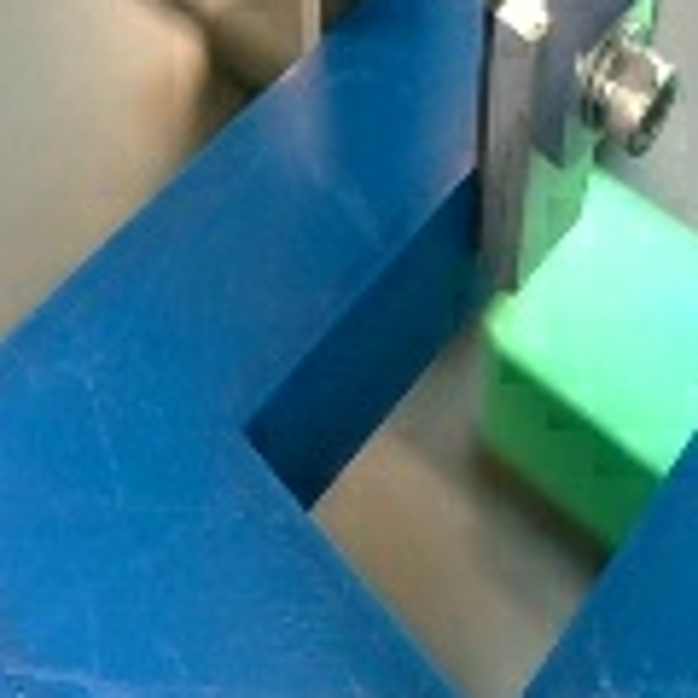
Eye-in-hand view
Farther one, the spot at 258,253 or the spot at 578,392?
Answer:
I think the spot at 578,392.
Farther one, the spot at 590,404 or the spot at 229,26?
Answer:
I think the spot at 229,26.
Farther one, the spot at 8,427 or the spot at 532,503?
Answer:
I think the spot at 532,503.
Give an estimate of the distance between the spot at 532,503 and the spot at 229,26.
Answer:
Approximately 11.7 centimeters.
